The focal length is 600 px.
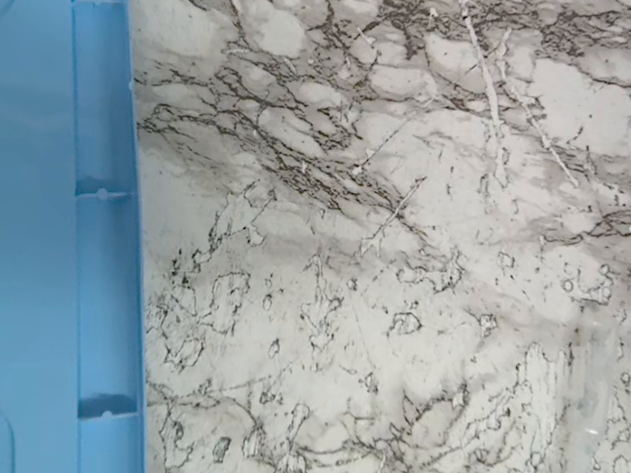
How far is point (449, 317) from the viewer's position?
27.2 cm

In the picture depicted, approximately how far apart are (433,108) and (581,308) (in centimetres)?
10.9

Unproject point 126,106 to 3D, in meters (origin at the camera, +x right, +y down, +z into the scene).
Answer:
(-0.076, -0.048, 0.230)

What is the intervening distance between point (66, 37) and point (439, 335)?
7.63 inches

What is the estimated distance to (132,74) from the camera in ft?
0.789

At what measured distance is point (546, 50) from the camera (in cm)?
30.7

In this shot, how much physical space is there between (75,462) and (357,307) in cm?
12.1

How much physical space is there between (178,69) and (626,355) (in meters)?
0.237

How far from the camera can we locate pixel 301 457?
9.63 inches

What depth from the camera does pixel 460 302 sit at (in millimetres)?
275

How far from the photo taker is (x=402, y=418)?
26.0 cm

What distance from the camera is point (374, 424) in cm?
25.6

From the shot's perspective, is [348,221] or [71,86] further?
[348,221]

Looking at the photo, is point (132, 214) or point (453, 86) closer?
point (132, 214)

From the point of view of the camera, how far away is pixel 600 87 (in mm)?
314

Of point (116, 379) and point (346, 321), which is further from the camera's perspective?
point (346, 321)

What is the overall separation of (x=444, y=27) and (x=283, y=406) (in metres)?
0.180

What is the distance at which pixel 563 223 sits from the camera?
29.6cm

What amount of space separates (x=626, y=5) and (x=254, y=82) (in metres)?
0.211

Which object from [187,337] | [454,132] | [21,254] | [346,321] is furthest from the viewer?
[454,132]

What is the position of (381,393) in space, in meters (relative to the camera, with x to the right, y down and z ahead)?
(0.026, 0.059, 0.258)

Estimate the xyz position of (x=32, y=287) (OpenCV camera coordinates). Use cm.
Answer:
(-10.4, 1.7, 21.4)

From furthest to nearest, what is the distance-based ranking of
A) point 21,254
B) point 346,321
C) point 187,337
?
point 346,321, point 187,337, point 21,254
